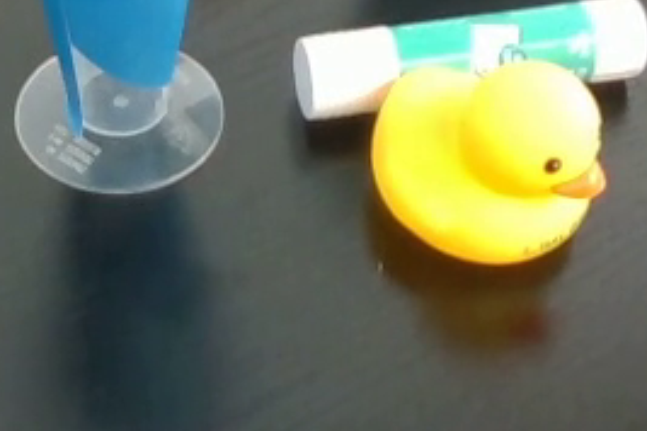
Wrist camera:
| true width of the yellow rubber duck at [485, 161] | 2.0 inches. |
